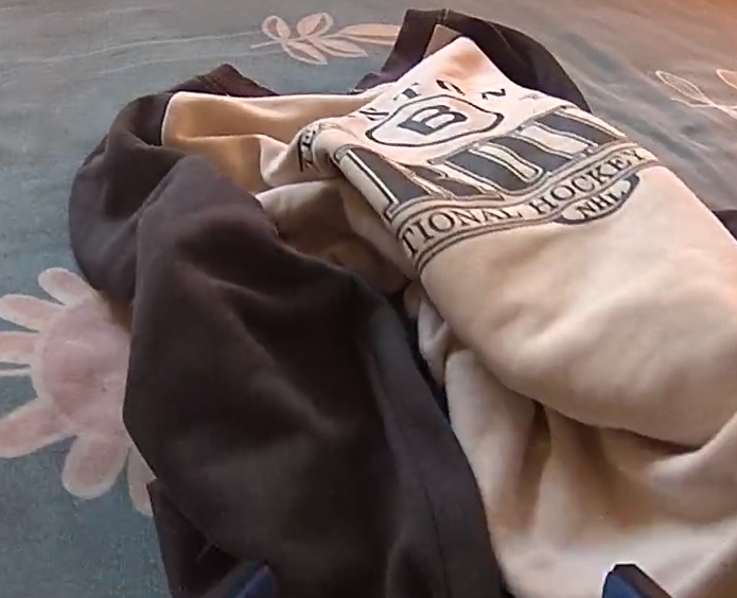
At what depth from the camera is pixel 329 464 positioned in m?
0.203

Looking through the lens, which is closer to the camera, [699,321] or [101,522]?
[699,321]

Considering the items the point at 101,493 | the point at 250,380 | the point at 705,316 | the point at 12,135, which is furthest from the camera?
the point at 12,135

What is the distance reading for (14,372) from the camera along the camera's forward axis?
26.9cm

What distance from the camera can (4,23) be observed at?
488 millimetres

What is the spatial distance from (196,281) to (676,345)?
132 millimetres

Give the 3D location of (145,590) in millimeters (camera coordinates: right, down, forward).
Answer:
(-68, 84, 217)

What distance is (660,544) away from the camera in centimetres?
17.4

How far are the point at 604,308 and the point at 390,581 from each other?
9.1 cm

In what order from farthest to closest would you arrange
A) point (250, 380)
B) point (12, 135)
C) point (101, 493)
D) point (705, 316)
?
point (12, 135) → point (101, 493) → point (250, 380) → point (705, 316)

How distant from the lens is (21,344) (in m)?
0.281

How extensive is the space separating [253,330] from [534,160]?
0.116m

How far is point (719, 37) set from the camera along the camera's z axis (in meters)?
0.690

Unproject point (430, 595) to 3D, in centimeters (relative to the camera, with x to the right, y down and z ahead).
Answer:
(1.4, 7.1, 18.2)

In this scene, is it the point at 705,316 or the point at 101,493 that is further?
the point at 101,493

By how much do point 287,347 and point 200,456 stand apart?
1.74 inches

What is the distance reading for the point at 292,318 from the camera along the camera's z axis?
0.775 ft

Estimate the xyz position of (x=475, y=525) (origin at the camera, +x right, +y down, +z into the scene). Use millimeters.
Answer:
(27, 57, 194)

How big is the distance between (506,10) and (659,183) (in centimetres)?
42.2

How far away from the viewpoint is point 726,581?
0.158 metres

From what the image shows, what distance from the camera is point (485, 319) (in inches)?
8.75

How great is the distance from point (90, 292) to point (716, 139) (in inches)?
16.35

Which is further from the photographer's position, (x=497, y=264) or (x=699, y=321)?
(x=497, y=264)
